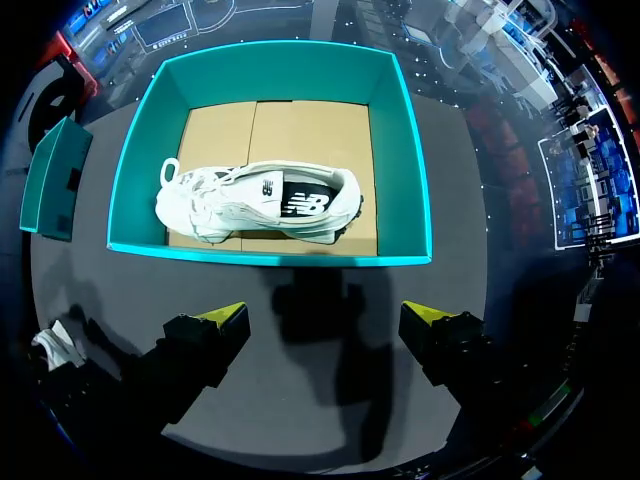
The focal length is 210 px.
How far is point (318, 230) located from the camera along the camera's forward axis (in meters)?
0.239

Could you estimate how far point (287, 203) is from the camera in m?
0.266

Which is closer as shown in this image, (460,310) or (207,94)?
(207,94)

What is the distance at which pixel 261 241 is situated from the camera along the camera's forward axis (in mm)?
311

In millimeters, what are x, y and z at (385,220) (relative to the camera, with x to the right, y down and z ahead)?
(89, -15, 303)

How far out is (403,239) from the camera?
0.244 m

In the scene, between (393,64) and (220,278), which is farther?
(220,278)

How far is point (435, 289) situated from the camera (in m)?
0.338

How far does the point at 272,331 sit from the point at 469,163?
525 millimetres

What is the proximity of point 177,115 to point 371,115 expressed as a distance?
1.170 feet

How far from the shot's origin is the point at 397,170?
0.256 meters

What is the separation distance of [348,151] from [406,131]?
5.14 inches

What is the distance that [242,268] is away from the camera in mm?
302

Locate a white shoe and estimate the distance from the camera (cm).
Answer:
(261, 200), 21.7 cm

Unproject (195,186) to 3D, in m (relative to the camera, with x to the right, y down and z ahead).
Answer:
(-0.158, -0.054, 0.221)

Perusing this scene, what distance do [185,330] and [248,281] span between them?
0.822 feet

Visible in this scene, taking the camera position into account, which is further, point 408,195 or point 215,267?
point 215,267

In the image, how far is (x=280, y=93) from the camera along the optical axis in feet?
1.034
